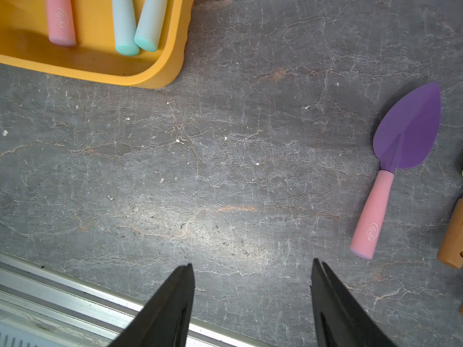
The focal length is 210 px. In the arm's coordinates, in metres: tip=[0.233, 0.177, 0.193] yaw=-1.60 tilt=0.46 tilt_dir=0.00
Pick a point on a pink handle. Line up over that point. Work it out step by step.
Pink handle: pixel (365, 237)
Spot straight below the gripper: (251, 205)
Error right in the picture ~ 0.133 m
Error up in the picture ~ -0.028 m
Picture right, in the arm's axes = (cos(yaw), sin(yaw)) = (cos(-1.60), sin(-1.60)) = (-0.029, -1.000)
Picture up, in the arm's axes = (-sin(yaw), cos(yaw)) = (1.000, -0.029)
Move = error right * picture right + error up * picture up = 0.133 * (-0.029, -1.000) + (-0.028) * (1.000, -0.029) = (-0.032, -0.132) m
New position = tip + move = (0.233, 0.177) + (-0.032, -0.132) = (0.201, 0.045) m
Distance to move = sqrt((-0.032)**2 + (-0.132)**2) = 0.136 m
Lined up before the move (within 0.02 m)? 0.136 >= 0.02, so no
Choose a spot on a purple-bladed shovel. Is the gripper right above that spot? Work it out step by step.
Purple-bladed shovel: pixel (404, 138)
Spot straight below the gripper: (251, 205)
Error right in the picture ~ 0.194 m
Error up in the picture ~ 0.084 m
Picture right, in the arm's axes = (cos(yaw), sin(yaw)) = (cos(-1.60), sin(-1.60)) = (-0.029, -1.000)
Picture up, in the arm's axes = (-sin(yaw), cos(yaw)) = (1.000, -0.029)
Move = error right * picture right + error up * picture up = 0.194 * (-0.029, -1.000) + 0.084 * (1.000, -0.029) = (0.078, -0.196) m
New position = tip + move = (0.233, 0.177) + (0.078, -0.196) = (0.311, -0.019) m
Distance to move = sqrt(0.078**2 + (-0.196)**2) = 0.211 m
Lined up (within 0.02 m)? 0.211 >= 0.02, so no
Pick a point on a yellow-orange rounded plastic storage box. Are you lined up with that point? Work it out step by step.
Yellow-orange rounded plastic storage box: pixel (2, 32)
Spot straight below the gripper: (251, 205)
Error right in the picture ~ -0.305 m
Error up in the picture ~ 0.197 m
Picture right, in the arm's axes = (cos(yaw), sin(yaw)) = (cos(-1.60), sin(-1.60)) = (-0.029, -1.000)
Picture up, in the arm's axes = (-sin(yaw), cos(yaw)) = (1.000, -0.029)
Move = error right * picture right + error up * picture up = -0.305 * (-0.029, -1.000) + 0.197 * (1.000, -0.029) = (0.206, 0.299) m
New position = tip + move = (0.233, 0.177) + (0.206, 0.299) = (0.439, 0.476) m
Distance to move = sqrt(0.206**2 + 0.299**2) = 0.363 m
Lined up (within 0.02 m)? 0.363 >= 0.02, so no
